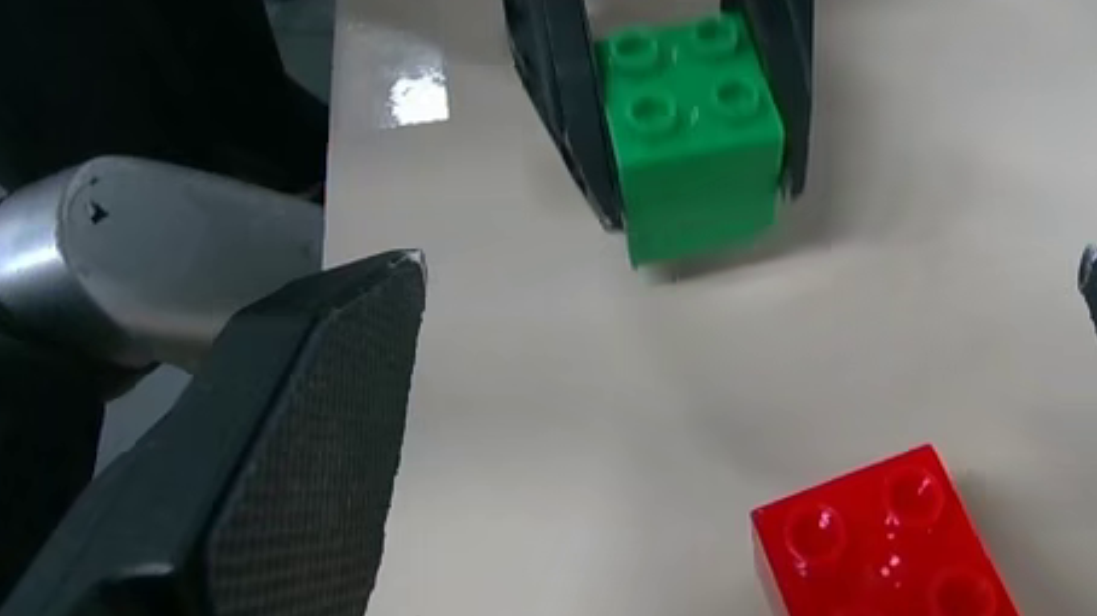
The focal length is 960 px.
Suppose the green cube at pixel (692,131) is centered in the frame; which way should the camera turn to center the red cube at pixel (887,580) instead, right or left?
Right.
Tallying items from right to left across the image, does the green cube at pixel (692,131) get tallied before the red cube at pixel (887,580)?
No.
